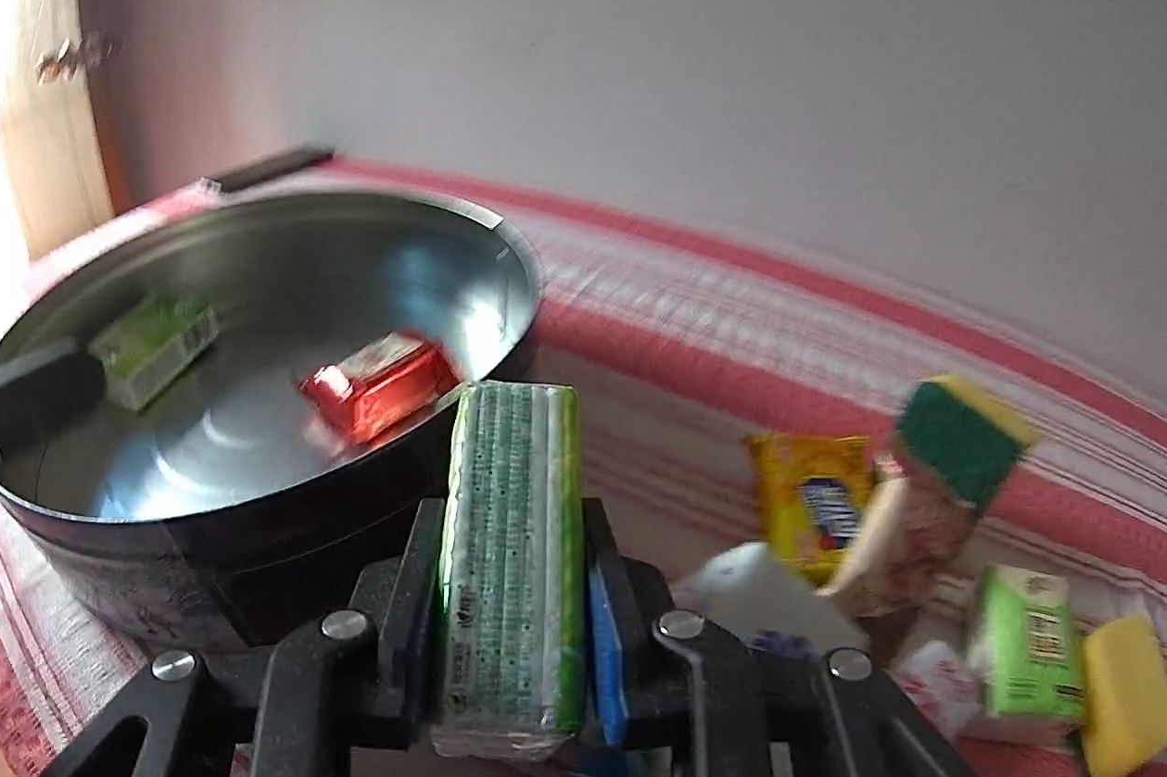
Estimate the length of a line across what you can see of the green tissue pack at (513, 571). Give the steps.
Physical size: about 2.5 cm
Edges: (438, 568), (585, 574)
Size in the image = sqrt((585 - 438)^2 + (574 - 568)^2) = 147 px
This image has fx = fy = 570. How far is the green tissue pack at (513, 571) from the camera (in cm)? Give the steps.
Depth = focal length * physical size / size in the image = 570 * 2.5 / 147 = 9.7 cm
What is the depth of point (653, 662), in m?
0.073
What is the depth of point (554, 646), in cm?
8.4
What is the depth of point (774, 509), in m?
0.191
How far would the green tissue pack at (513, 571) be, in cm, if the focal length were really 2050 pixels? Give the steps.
Depth = focal length * physical size / size in the image = 2050 * 2.5 / 147 = 34.9 cm
